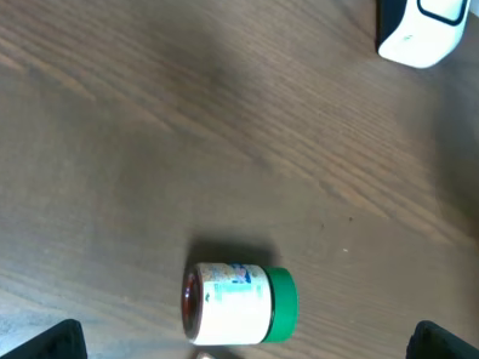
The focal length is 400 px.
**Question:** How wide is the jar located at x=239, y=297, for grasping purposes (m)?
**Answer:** That'd be about 0.063m.

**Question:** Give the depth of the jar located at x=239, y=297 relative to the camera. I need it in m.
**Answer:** Somewhere near 0.308m.

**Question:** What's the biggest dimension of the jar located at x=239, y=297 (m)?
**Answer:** I'd guess 0.099m.

